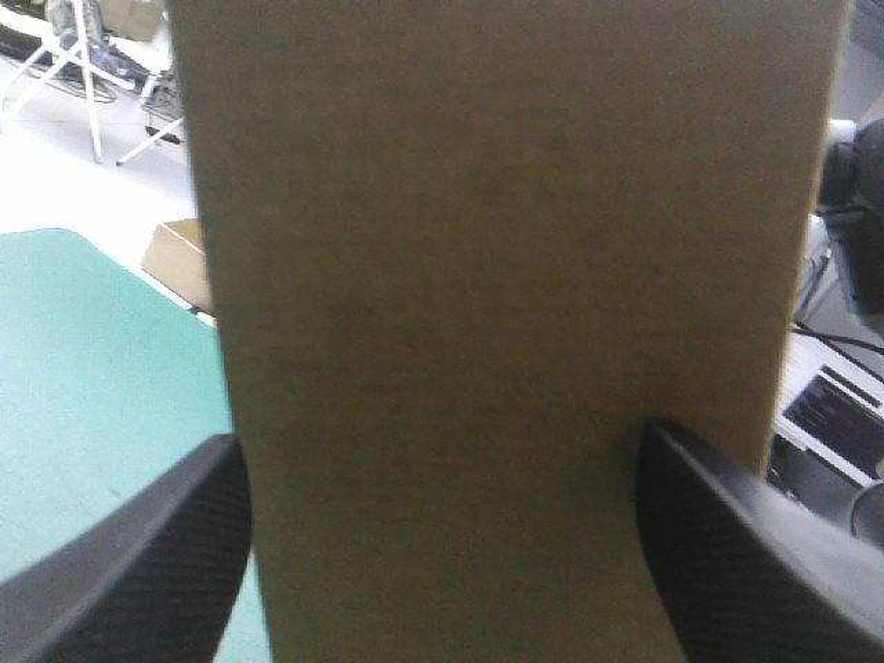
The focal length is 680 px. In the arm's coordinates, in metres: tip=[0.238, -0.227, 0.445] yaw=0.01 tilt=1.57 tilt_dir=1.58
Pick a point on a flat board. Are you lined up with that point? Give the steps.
Flat board: at (511, 304)
Spot straight below the gripper: (445, 476)
Error right in the picture ≈ -0.007 m (as if seen from straight overhead; perspective puts the point's pixel right of the landing spot)
Error up in the picture ≈ 0.003 m
Picture right, in the arm's axes = (cos(yaw), sin(yaw)) = (cos(0.01), sin(0.01)) = (1.000, 0.010)
Picture up, in the arm's axes = (-sin(yaw), cos(yaw)) = (-0.010, 1.000)
Move = error right × picture right + error up × picture up = -0.007 × (1.000, 0.010) + 0.003 × (-0.010, 1.000) = (-0.007, 0.003) m
Target = tip + move = (0.238, -0.227) + (-0.007, 0.003) = (0.231, -0.224) m
Length of the move = √((-0.007)² + 0.003²) = 0.008 m
Lined up (within 0.02 m)? 0.008 < 0.02, so yes
